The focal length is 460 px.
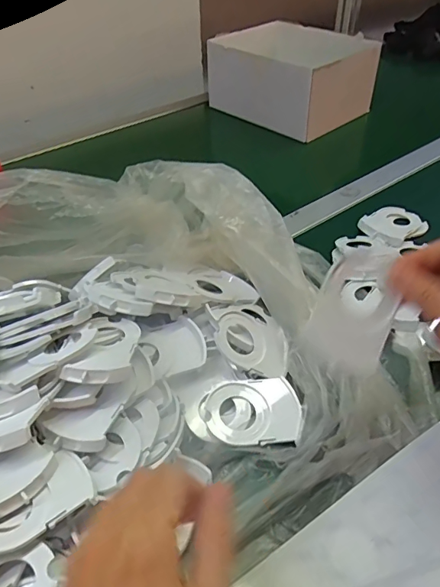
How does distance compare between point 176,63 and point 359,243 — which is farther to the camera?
point 176,63

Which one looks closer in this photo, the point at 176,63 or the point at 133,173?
the point at 133,173

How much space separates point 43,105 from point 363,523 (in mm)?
1073

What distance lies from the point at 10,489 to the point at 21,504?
0.037ft

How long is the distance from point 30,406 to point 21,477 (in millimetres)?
44

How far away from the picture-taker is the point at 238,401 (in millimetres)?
376

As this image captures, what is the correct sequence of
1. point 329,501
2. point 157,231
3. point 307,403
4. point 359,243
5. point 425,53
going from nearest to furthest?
1. point 329,501
2. point 307,403
3. point 157,231
4. point 359,243
5. point 425,53

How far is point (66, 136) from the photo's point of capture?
3.572 ft

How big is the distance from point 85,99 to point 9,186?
78.9 centimetres

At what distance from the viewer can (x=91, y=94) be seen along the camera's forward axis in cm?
109.0

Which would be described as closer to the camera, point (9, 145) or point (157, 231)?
point (157, 231)

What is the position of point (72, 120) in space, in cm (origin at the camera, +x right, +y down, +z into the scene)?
(-34.9, -41.1, 108.5)

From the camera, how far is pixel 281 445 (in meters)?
0.353

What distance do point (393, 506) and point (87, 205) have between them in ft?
1.182

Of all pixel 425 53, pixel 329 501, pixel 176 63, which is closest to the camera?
pixel 329 501

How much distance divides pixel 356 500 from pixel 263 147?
644mm

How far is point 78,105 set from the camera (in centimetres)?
108.0

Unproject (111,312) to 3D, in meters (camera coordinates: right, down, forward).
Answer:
(-0.092, 0.016, 0.387)

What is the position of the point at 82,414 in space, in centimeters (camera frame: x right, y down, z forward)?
(-10.0, 8.7, 33.0)

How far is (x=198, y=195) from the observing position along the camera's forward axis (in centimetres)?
41.2

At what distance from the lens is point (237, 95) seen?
2.619 ft

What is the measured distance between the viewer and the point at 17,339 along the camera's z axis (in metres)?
0.350

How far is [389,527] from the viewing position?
12.04 inches
